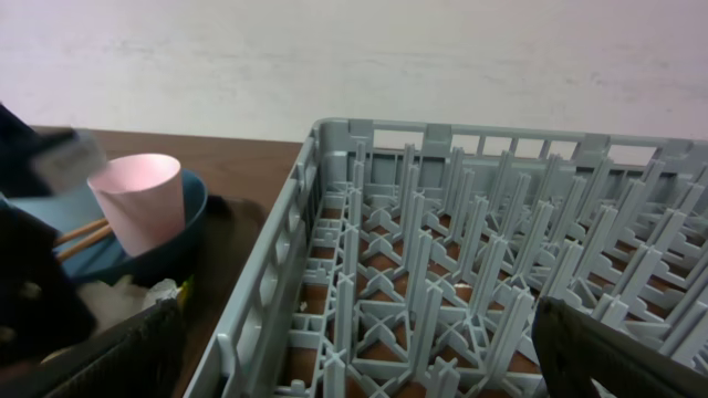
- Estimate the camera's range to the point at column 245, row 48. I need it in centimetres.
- The point at column 245, row 48 appears at a camera distance of 53.8 cm.
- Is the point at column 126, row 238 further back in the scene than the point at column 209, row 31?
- No
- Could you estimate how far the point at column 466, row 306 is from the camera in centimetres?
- The distance from the camera to the point at column 466, row 306 is 29.8 cm.
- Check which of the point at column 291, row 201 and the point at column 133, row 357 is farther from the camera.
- Checking the point at column 291, row 201 against the point at column 133, row 357, the farther from the camera turns out to be the point at column 291, row 201.
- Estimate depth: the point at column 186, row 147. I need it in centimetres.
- The distance from the camera to the point at column 186, row 147 is 58.0 cm.
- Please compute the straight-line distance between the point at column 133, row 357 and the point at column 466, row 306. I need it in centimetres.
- The point at column 466, row 306 lies at a distance from the point at column 133, row 357 of about 27.0 cm.
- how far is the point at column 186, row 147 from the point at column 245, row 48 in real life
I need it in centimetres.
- The real-world distance between the point at column 245, row 48 and the point at column 186, row 147 is approximately 18.5 cm.
